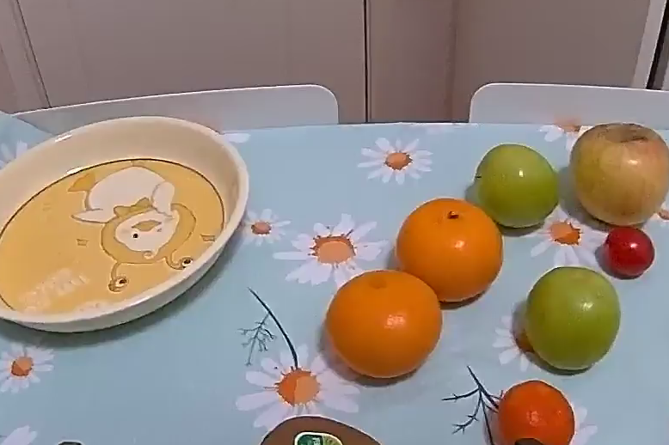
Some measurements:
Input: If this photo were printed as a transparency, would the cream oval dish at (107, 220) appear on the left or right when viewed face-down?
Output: right
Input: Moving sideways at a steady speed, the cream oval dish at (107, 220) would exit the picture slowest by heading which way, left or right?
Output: right
